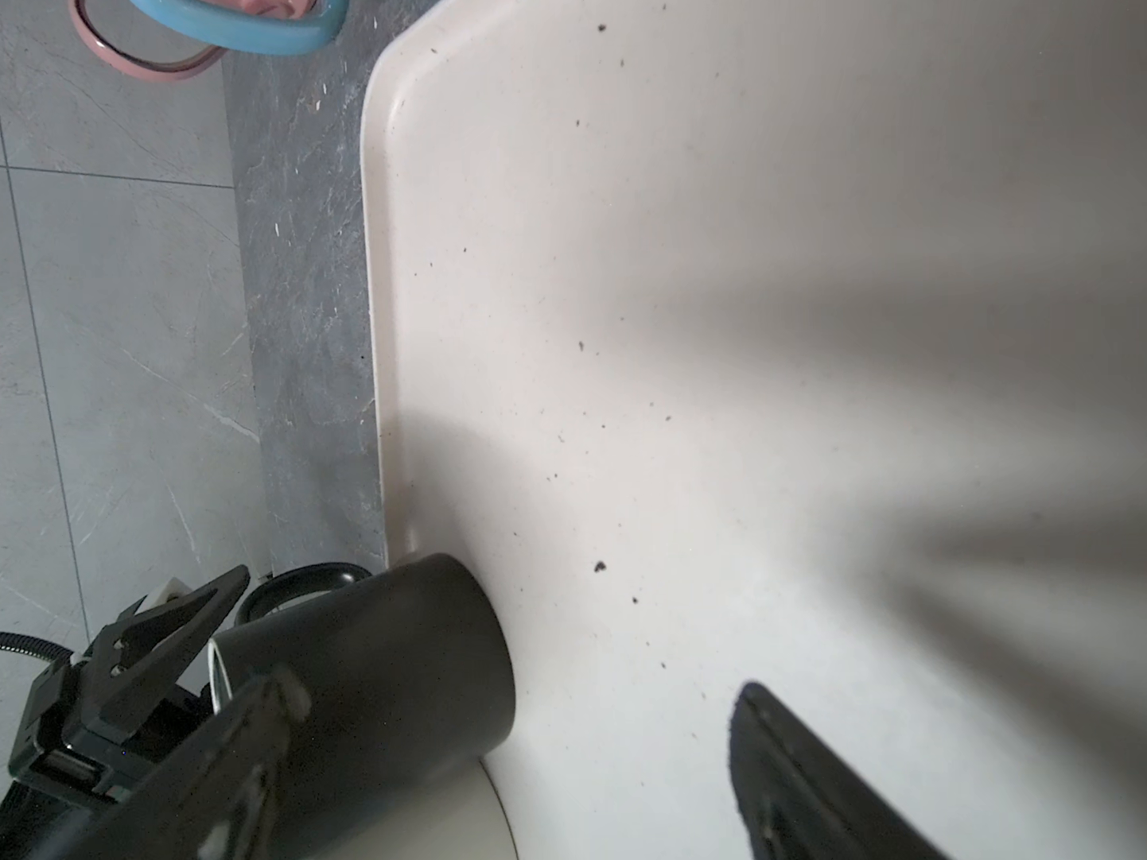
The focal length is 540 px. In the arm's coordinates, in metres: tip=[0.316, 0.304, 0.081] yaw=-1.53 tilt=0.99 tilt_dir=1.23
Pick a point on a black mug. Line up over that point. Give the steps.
Black mug: at (387, 667)
Spot straight below the gripper: (716, 592)
Offset right in the picture ≈ -0.097 m
Offset up in the picture ≈ -0.053 m
Picture right, in the arm's axes = (cos(yaw), sin(yaw)) = (cos(-1.53), sin(-1.53)) = (0.041, -0.999)
Picture up, in the arm's axes = (-sin(yaw), cos(yaw)) = (0.999, 0.041)
Move = offset right × picture right + offset up × picture up = -0.097 × (0.041, -0.999) + (-0.053) × (0.999, 0.041) = (-0.057, 0.095) m
New position = tip + move = (0.316, 0.304) + (-0.057, 0.095) = (0.259, 0.399) m
Distance to move = √((-0.057)² + 0.095²) = 0.111 m
Lined up to begin with (within 0.02 m)? 0.111 ≥ 0.02, so no
